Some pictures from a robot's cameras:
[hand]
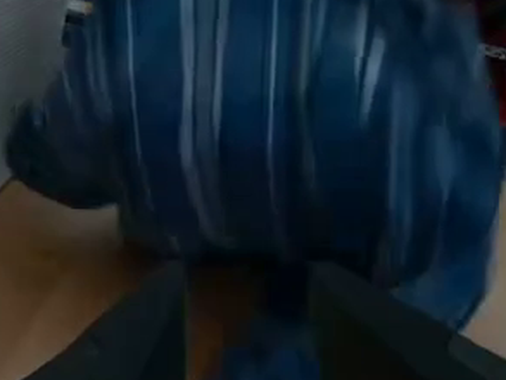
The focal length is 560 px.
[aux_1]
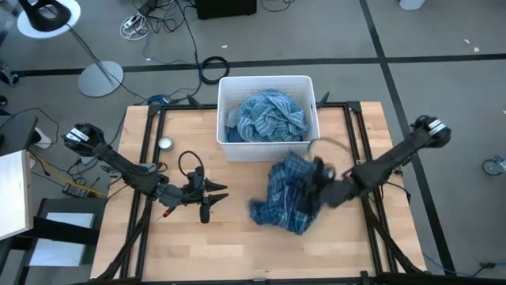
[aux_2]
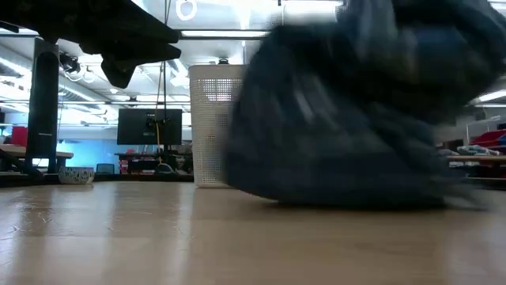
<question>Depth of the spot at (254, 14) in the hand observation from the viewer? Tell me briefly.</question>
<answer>Roughly 22.2cm.</answer>
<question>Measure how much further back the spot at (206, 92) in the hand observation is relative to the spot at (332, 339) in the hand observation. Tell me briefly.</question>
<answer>I'd say 13.2cm.</answer>
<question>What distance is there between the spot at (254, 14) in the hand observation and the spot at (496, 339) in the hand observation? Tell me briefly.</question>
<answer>Close to 29.2cm.</answer>
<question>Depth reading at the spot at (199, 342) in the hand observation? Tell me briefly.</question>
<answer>It's roughly 32.0cm from the lens.</answer>
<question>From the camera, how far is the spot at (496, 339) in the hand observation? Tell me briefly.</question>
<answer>39.4cm, roughly.</answer>
